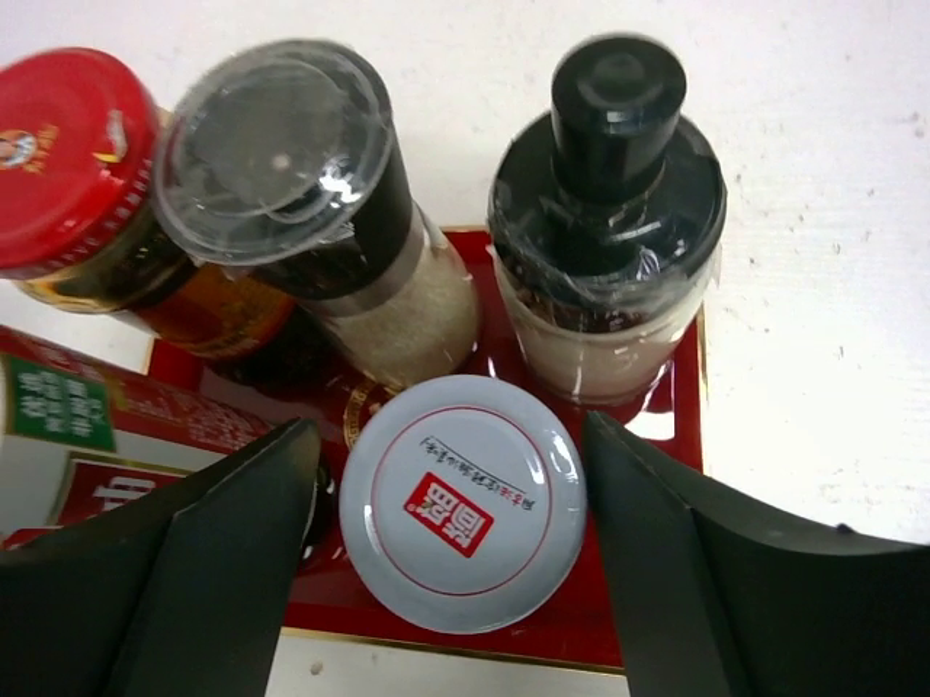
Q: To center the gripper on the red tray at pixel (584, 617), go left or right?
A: Right.
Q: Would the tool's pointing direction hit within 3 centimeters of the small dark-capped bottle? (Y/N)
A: N.
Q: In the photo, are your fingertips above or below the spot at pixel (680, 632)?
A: Above.
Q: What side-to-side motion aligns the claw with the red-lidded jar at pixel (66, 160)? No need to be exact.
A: Left by 9 centimeters.
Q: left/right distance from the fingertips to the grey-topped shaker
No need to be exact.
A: Left by 4 centimeters.
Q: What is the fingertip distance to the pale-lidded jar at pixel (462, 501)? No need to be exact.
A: Around 2 centimeters.
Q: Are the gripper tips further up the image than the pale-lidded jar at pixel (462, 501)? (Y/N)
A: Y.
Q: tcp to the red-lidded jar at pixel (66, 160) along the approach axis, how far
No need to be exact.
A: Around 4 centimeters.
